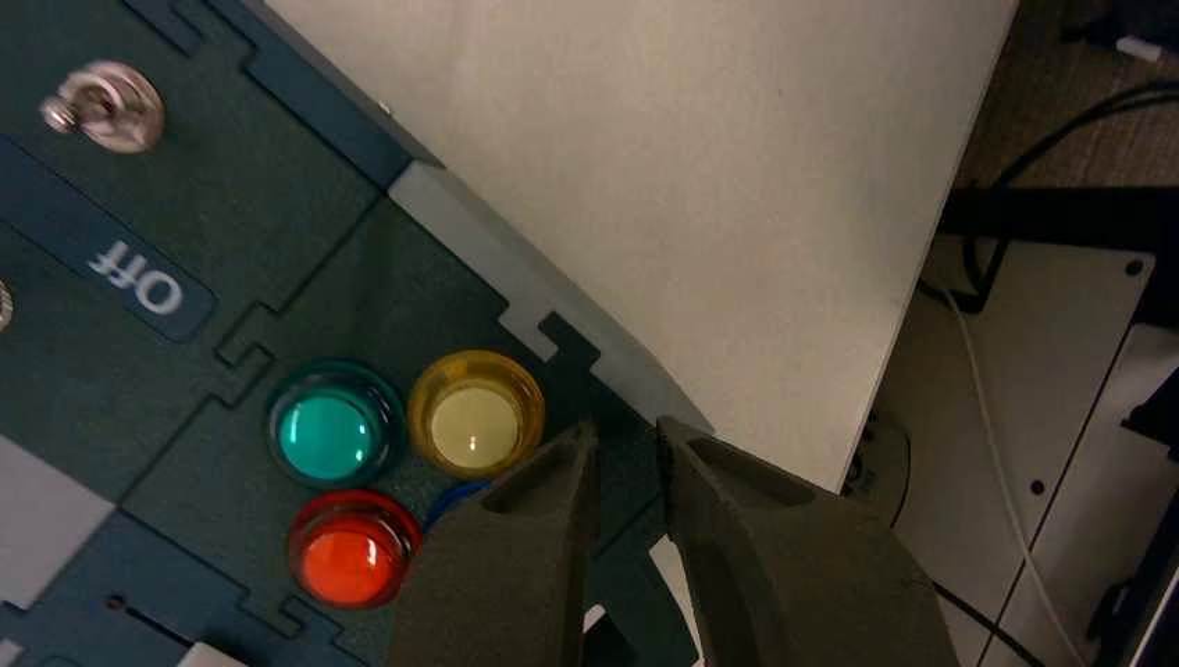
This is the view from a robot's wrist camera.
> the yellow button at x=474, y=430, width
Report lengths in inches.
1.3 in
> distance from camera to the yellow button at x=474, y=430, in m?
0.141 m
